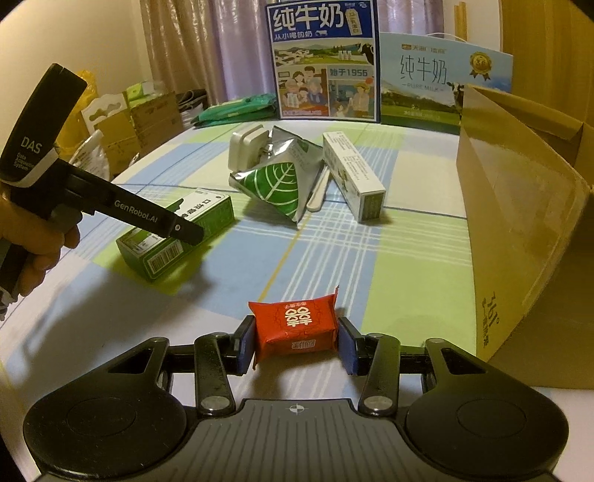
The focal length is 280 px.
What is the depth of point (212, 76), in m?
1.327
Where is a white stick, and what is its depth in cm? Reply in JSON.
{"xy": [319, 193], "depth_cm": 30.6}
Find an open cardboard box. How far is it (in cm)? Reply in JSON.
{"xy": [520, 223], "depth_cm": 11.0}
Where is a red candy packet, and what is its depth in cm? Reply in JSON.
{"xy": [295, 326], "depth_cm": 13.1}
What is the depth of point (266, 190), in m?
0.271
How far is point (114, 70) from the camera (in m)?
1.206
